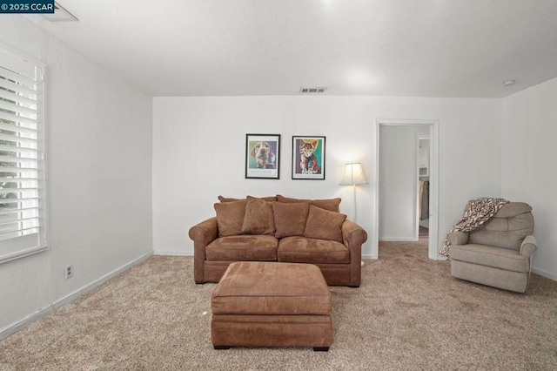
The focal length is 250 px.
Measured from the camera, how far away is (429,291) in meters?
2.64

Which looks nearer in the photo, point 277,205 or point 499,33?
point 499,33

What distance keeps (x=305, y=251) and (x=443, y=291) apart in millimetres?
1512

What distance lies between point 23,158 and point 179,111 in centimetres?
216

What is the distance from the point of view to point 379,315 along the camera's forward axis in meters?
2.14

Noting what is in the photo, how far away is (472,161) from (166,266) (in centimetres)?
468

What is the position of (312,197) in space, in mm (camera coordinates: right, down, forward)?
(519, 182, 3826)

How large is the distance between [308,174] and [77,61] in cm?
301

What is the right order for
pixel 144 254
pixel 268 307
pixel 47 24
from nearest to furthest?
pixel 268 307 → pixel 47 24 → pixel 144 254

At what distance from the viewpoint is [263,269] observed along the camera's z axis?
2.05m

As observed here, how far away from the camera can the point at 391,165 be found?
16.3 feet

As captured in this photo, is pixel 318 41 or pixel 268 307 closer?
pixel 268 307

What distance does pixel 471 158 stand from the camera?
3.73 m

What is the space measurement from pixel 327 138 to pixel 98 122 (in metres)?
2.95

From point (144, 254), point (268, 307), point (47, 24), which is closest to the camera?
point (268, 307)

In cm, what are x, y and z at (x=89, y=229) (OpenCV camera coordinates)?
(-201, 47, 262)

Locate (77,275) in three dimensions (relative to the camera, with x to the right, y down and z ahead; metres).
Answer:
(-2.01, 0.90, 2.47)

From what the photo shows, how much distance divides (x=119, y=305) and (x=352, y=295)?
224 cm

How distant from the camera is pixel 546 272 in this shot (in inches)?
121

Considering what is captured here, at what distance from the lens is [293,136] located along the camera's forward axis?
3.81m

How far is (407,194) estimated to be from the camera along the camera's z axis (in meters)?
4.93

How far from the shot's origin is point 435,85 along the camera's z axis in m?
3.27
